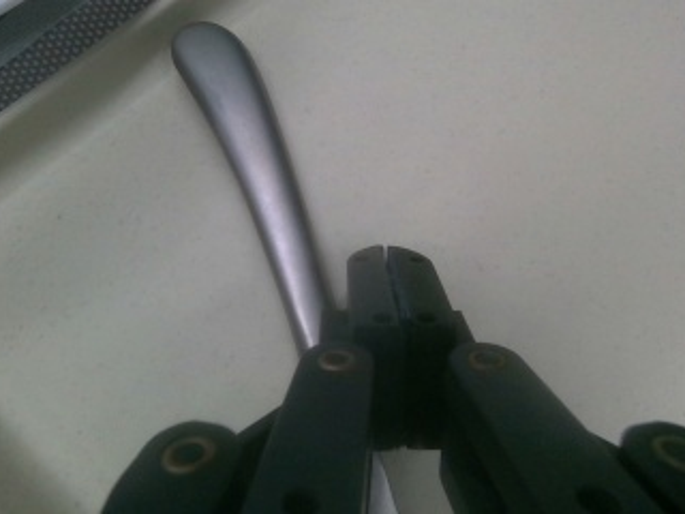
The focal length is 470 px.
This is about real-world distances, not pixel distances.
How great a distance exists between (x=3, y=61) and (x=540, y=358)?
15.8 centimetres

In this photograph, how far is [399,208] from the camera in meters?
0.121

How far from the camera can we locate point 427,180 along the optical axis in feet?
0.404

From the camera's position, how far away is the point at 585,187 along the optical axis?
0.420ft

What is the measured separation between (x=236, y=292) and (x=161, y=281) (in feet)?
0.059

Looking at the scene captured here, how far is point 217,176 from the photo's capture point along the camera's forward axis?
0.117 m

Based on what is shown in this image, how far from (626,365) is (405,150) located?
8.0 centimetres

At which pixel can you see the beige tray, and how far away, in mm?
(570, 138), 130 mm

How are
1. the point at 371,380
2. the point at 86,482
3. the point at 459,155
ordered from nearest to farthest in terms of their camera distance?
the point at 371,380 → the point at 86,482 → the point at 459,155

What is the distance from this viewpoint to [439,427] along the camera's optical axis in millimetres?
76

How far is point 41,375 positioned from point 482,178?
118 millimetres

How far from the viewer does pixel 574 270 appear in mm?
124

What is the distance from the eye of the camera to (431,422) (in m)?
0.077

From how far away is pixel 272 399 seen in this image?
109 mm

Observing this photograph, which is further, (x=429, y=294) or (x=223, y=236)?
(x=223, y=236)

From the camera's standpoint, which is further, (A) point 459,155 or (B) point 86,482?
(A) point 459,155

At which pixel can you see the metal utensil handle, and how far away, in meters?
[255,183], 0.115 meters

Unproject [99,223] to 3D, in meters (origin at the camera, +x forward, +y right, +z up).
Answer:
(0.111, -0.059, 0.008)

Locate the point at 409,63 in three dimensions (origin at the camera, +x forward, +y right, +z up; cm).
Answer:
(12.8, 1.9, 5.4)
